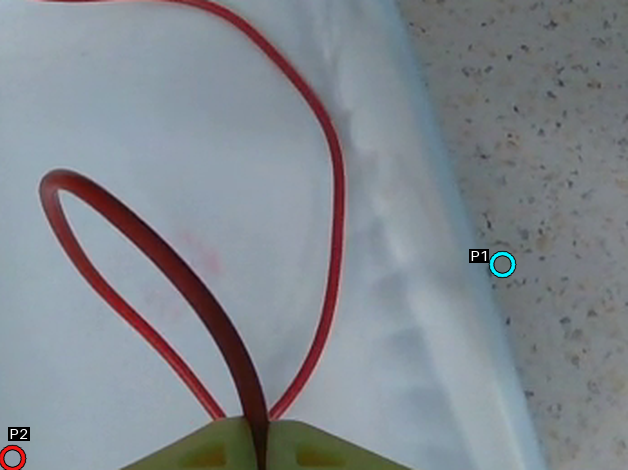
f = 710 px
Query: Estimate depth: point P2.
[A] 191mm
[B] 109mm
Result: A
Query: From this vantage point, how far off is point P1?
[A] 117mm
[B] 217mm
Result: B
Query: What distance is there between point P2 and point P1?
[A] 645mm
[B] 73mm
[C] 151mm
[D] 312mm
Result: C
